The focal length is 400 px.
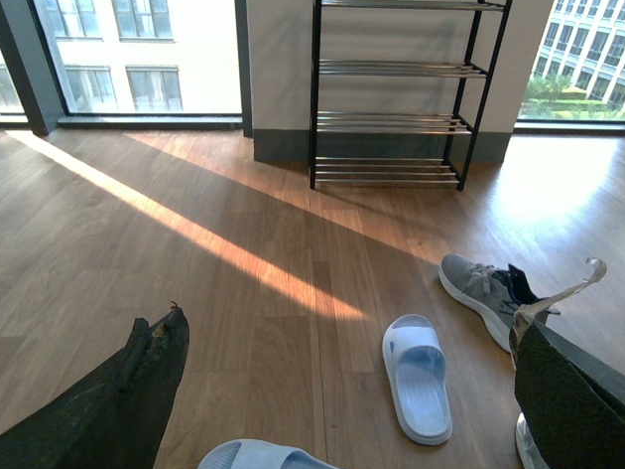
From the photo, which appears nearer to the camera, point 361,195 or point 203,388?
point 203,388

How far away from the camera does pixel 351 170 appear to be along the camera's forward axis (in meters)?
1.331

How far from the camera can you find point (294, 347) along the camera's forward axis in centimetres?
71.6

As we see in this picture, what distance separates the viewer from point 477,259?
942 mm

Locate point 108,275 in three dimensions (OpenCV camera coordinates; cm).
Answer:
(-44.9, 9.1, 86.4)

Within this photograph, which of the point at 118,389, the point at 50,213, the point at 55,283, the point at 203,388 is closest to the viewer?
the point at 118,389

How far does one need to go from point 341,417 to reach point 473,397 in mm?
222

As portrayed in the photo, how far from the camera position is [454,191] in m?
1.238

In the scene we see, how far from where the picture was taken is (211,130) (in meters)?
1.659

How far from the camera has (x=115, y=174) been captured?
1292 millimetres

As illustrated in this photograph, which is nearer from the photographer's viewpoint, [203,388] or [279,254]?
[203,388]

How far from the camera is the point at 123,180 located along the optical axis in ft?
4.131

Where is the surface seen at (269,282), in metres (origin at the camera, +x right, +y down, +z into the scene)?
(-0.093, 0.104, 0.856)

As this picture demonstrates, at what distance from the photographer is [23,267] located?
0.883m

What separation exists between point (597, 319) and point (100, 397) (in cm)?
96.0

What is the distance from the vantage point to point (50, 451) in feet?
0.186

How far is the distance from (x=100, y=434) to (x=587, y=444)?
0.089 m

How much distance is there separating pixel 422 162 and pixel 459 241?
0.483 meters

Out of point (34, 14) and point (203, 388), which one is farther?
point (34, 14)

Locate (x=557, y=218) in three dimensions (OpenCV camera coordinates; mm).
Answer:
(695, -46, 1121)

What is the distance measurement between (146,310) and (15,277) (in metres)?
0.335

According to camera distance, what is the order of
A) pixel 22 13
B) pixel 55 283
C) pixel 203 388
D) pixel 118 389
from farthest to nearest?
pixel 22 13, pixel 55 283, pixel 203 388, pixel 118 389

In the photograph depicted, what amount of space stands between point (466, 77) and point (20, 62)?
156.4 centimetres
